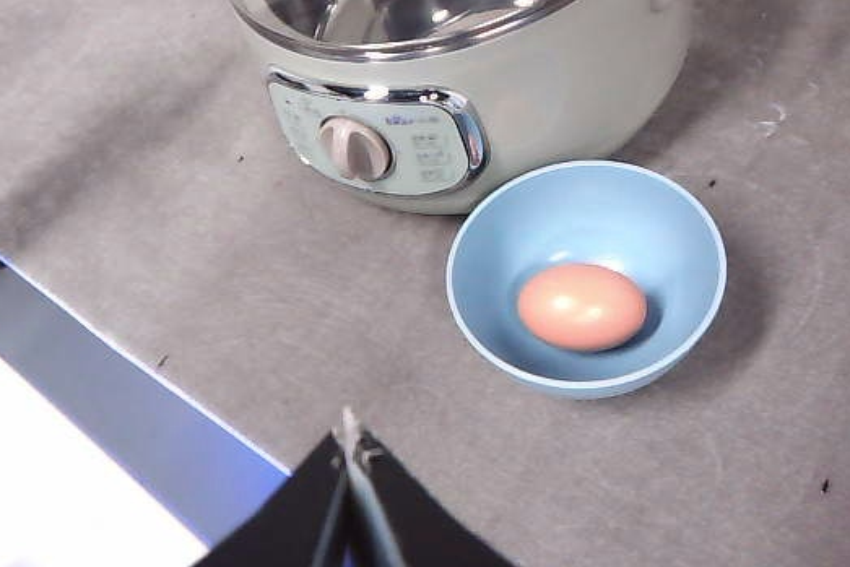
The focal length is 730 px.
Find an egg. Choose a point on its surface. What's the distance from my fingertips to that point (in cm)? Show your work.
Where the fingertips would meet: pixel (350, 447), depth ≈ 13.4 cm
Egg: pixel (581, 307), depth ≈ 34.5 cm
Ahead = object depth - fingertip depth = 34.5 - 13.4 = 21.1 cm
Right of the fingertips ≈ 10.8 cm
Down from the fingertips ≈ -2.5 cm
Distance = √(ahead² + right² + down²) = √(21.1² + 10.8² + (-2.5)²) = 23.8 cm
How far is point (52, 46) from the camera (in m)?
0.660
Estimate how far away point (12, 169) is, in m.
0.587
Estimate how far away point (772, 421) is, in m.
0.329
